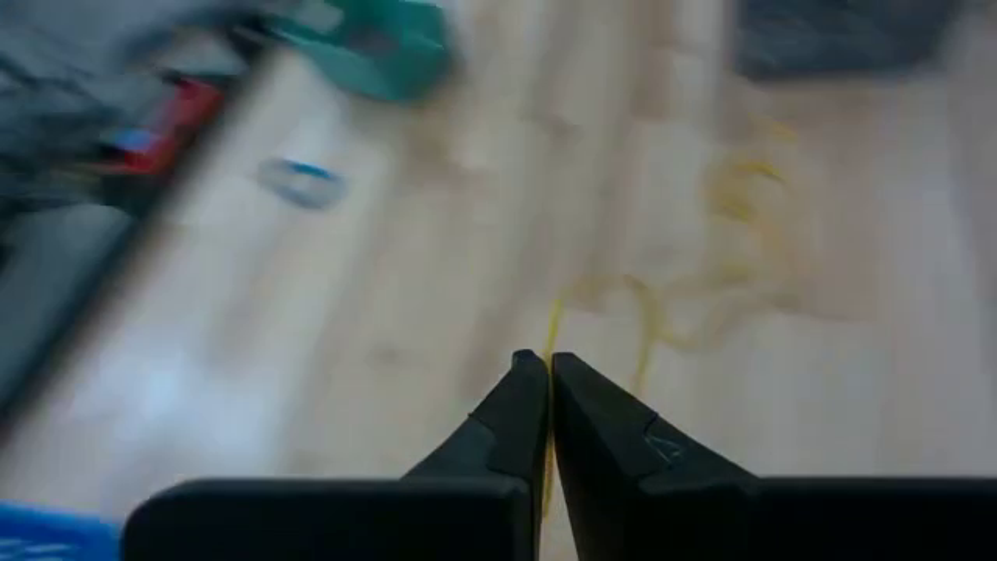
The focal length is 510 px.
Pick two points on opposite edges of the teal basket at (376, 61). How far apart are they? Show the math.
Physical span ≈ 13.2 cm
Opposite edges: (301, 50), (449, 50)
Apparent span = 449 − 301 = 148 px
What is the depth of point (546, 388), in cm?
8.7
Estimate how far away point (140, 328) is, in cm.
38.5
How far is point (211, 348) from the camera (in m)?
0.355
